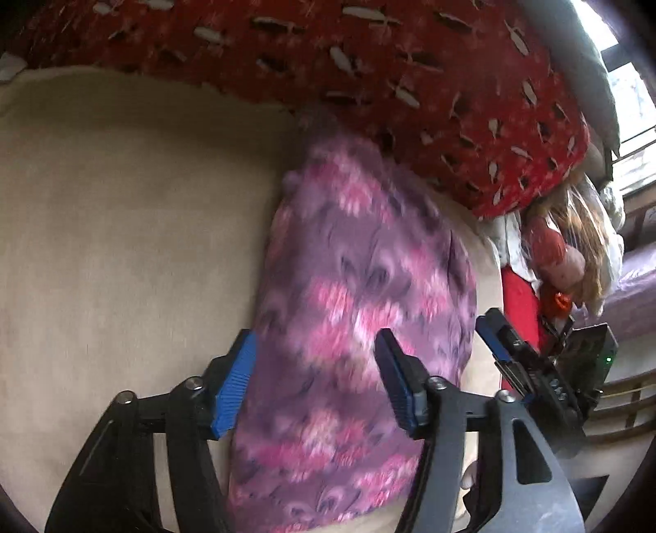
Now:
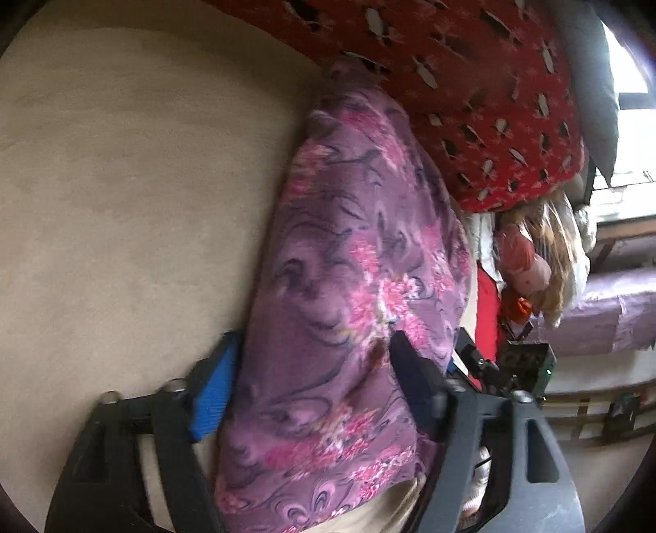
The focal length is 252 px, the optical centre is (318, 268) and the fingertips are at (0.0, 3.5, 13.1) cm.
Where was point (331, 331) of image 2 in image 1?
[297, 362]
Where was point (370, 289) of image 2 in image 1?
[342, 322]
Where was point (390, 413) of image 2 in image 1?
[384, 424]
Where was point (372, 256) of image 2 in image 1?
[340, 295]
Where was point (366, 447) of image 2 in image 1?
[365, 454]
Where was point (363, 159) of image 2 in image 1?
[318, 215]
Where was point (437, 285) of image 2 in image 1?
[428, 305]
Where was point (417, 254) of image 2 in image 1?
[404, 280]
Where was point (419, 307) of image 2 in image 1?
[406, 329]
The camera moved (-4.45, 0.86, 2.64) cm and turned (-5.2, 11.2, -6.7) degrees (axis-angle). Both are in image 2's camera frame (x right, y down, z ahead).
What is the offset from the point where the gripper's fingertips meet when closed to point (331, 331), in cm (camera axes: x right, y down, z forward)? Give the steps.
In image 1: (297, 362)
Lens distortion: small
With the camera's turn undone = (297, 362) rotated by (5.2, -11.2, 6.7) degrees = (238, 334)
Disparity in x = 238 − 331 = -93 px
Pixels from centre = 238 − 318 = -80 px
Depth = (focal length × move right − pixels from centre × move ahead) / disparity = (252 × (-4.45) − (-80) × 2.64) / (-93) = (-1121.4 − (-211.2)) / (-93) = -910.2 / (-93) = 9.8 cm
Right of the camera = (x − centre x) × depth / focal length = (331 − 318) × 9.8 / 252 = 0.5 cm
Down from the camera = (y − centre y) × depth / focal length = (331 − 268) × 9.8 / 252 = 2.5 cm
From the fingertips = (right, down, depth) − fingertips = (0.5, 2.5, 9.8) − (0.0, 3.5, 13.1) = (0.5, -1.0, -3.3) cm
If I closed now, would that point be between the fingertips? maybe
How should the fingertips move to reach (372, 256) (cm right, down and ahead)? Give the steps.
In image 1: (340, 295)
Lens distortion: small
With the camera's turn undone = (340, 295) rotated by (5.2, -11.2, 6.7) degrees = (289, 272)
Disparity in x = 289 − 372 = -83 px
Pixels from centre = 289 − 318 = -29 px
Depth = (focal length × move right − pixels from centre × move ahead) / disparity = (252 × (-4.45) − (-29) × 2.64) / (-83) = (-1121.4 − (-76.56)) / (-83) = -1044.84 / (-83) = 12.6 cm
Right of the camera = (x − centre x) × depth / focal length = (372 − 318) × 12.6 / 252 = 2.7 cm
Down from the camera = (y − centre y) × depth / focal length = (256 − 268) × 12.6 / 252 = -0.6 cm
From the fingertips = (right, down, depth) − fingertips = (2.7, -0.6, 12.6) − (0.0, 3.5, 13.1) = (2.7, -4.1, -0.5) cm
If I closed now, would that point be between the fingertips? no
